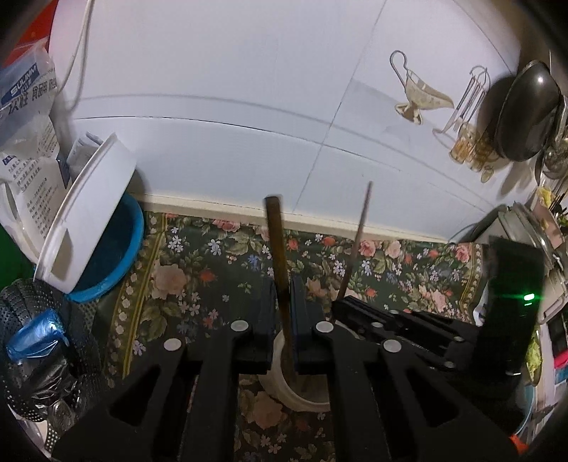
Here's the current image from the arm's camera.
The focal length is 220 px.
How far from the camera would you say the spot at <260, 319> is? 8.3 centimetres.
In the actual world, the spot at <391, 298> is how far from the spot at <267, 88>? 37.9 centimetres.
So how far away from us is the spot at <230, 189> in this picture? 30.5 centimetres.
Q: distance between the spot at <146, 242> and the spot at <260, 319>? 26.2 centimetres.
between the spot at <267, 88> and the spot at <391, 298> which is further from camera The spot at <391, 298>.
